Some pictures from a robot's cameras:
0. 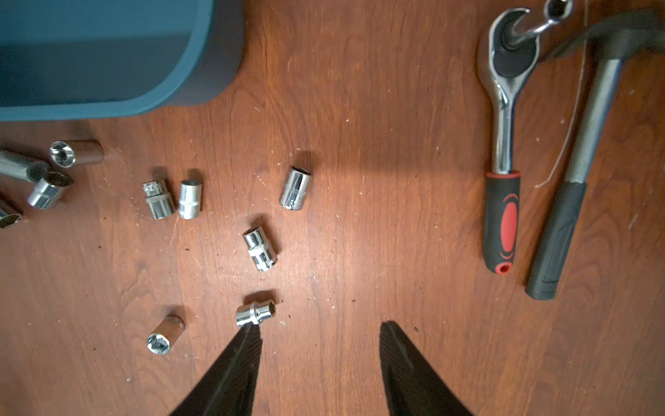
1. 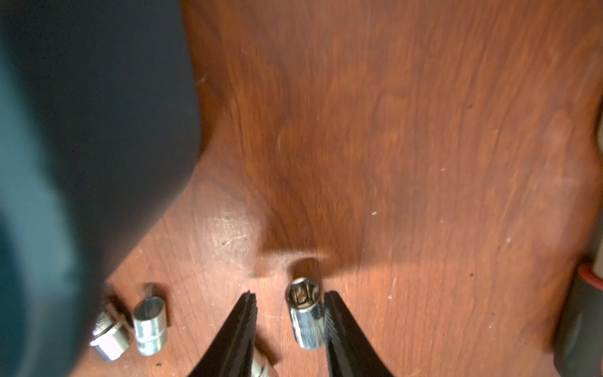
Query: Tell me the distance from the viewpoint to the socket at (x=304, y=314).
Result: 9.7 cm
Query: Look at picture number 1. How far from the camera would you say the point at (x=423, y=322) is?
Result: 11.6 cm
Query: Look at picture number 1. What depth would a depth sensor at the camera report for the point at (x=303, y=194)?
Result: 9.1 cm
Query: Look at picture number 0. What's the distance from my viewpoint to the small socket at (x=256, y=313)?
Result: 18.7 cm
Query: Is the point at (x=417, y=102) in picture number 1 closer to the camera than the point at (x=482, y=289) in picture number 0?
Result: Yes
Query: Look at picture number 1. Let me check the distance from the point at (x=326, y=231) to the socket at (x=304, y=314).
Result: 3.7 cm
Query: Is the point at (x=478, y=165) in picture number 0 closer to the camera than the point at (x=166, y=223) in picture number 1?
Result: No
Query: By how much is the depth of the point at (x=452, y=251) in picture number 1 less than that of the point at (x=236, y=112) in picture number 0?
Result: 6.1 cm
